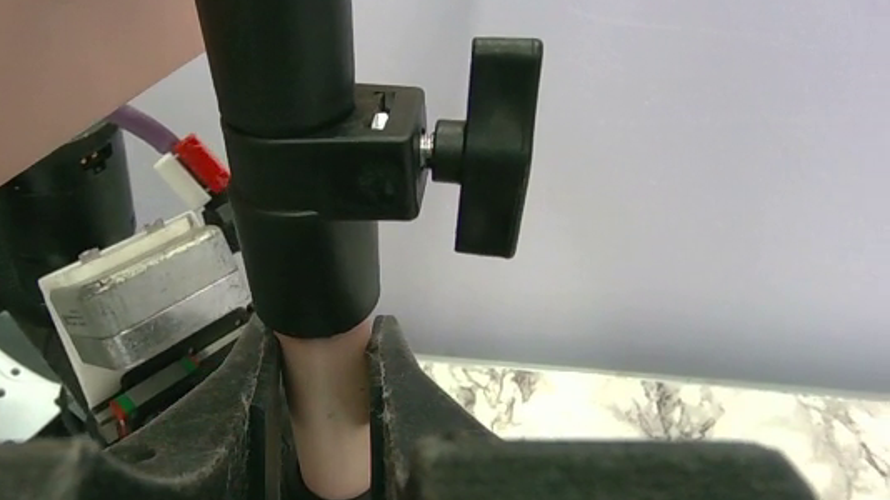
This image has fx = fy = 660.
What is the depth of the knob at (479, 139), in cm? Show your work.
Real size: about 3.7 cm
Endpoints: (468, 252), (490, 39)
Size in pixels = sqrt((490 - 468)^2 + (252 - 39)^2) = 214 px
Depth = focal length * real size / size in pixels = 660 * 3.7 / 214 = 11.4 cm
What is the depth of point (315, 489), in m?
0.15
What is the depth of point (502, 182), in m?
0.11
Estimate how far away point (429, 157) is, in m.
0.11
